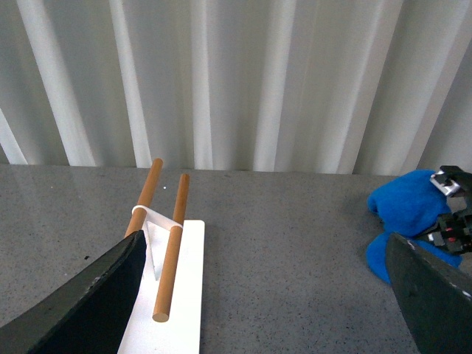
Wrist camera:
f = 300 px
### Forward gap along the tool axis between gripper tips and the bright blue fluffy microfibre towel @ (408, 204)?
Around 0.272 m forward.

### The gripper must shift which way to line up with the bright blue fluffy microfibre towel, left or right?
For the bright blue fluffy microfibre towel, it's right.

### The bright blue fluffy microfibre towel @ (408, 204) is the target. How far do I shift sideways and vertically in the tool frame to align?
The gripper should go 0.243 m right and 0.172 m down.

